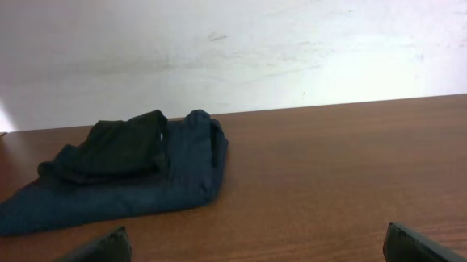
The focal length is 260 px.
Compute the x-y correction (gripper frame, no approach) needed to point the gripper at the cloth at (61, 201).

245 mm to the left, then 133 mm down

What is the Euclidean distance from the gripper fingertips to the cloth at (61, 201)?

336 mm

